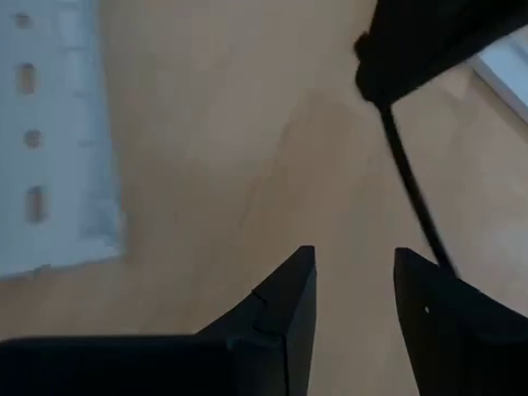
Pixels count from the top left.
**Along the approach axis only, how far from the fingertips to the strip near 413,188 (cm)? Leave out the unit.**
8.9

**The strip near 413,188 is to the right of the end effector, true?**
yes

